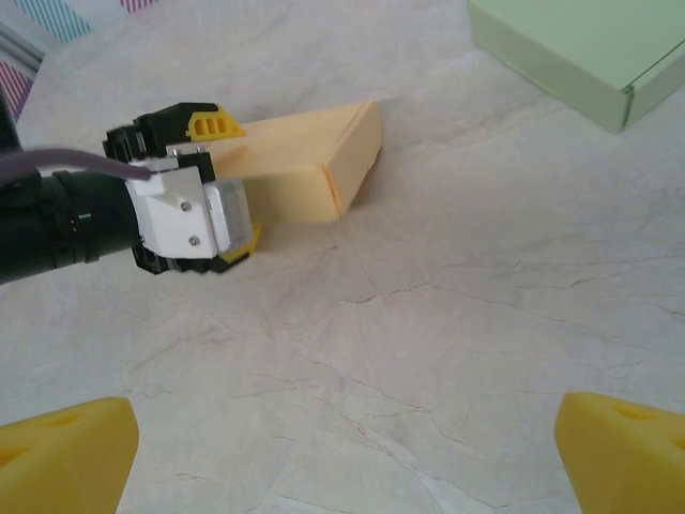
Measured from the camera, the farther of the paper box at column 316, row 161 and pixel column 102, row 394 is pixel column 102, row 394.
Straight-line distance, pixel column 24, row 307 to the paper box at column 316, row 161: 45.2cm.
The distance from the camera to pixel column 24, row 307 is 50.9cm.
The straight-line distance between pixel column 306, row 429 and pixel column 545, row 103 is 29.4cm.
